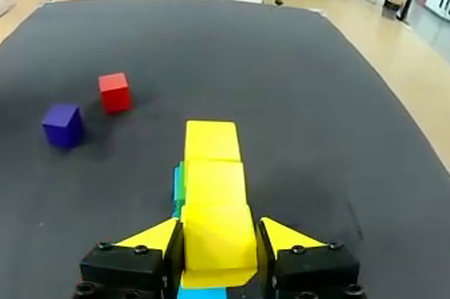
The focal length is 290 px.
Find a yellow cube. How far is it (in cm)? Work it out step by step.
Location: (211, 141)
Edges: (186, 141), (237, 141)
Size in the image = 237 - 186 = 51 px
Actual size: about 2.9 cm
Depth = focal length * actual size / size in the image = 290 * 2.9 / 51 = 16.5 cm
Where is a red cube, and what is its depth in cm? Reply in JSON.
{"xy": [112, 85], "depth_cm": 28.5}
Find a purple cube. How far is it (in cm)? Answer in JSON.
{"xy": [65, 129], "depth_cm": 23.3}
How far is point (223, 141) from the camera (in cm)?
16.3
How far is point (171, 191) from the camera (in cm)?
23.5
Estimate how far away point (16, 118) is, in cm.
26.3
